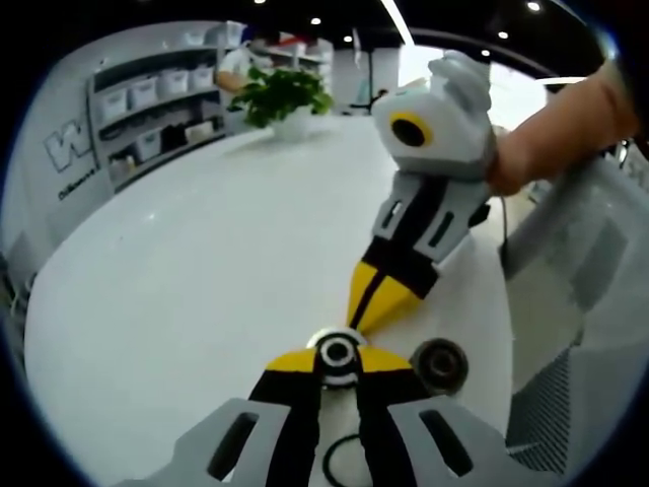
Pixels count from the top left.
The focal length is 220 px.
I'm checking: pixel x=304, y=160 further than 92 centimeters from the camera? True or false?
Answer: false
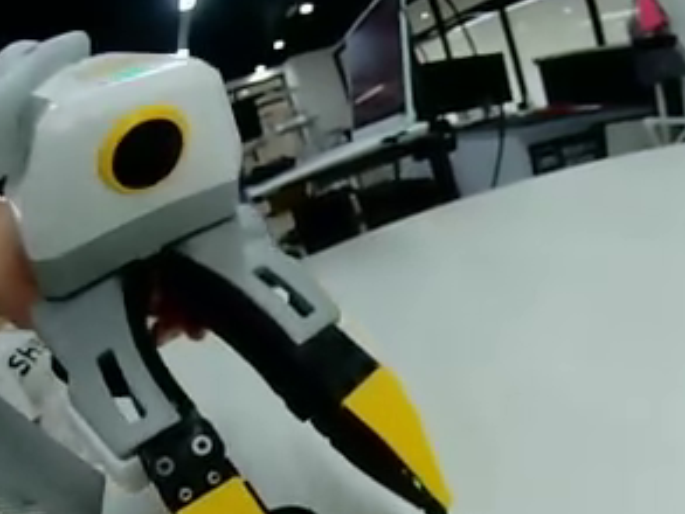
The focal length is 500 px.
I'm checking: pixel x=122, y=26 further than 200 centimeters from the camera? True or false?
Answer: true
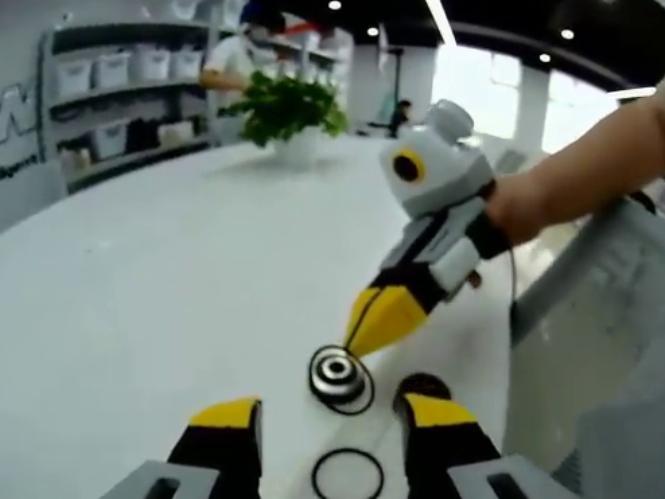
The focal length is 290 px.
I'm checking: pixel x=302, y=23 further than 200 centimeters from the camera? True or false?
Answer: true
